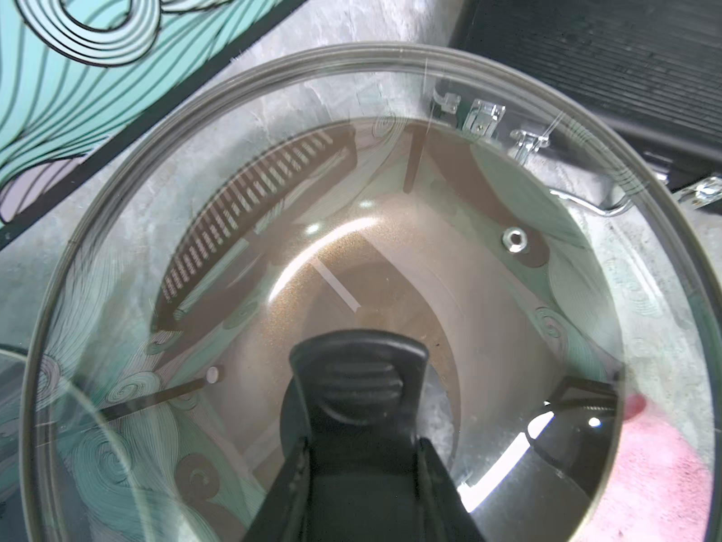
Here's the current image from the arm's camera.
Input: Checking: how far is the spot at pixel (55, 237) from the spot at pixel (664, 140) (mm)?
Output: 574 millimeters
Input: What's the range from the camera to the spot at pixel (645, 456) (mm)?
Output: 255 millimeters
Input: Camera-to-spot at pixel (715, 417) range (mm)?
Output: 124 millimeters
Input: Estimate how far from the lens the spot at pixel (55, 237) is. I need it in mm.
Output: 319 millimeters
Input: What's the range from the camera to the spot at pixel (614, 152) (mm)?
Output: 136 millimeters
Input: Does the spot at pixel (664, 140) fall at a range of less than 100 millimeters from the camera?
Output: No
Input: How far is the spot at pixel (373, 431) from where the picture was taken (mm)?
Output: 80 millimeters
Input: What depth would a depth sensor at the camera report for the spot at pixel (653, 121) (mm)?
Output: 241 millimeters
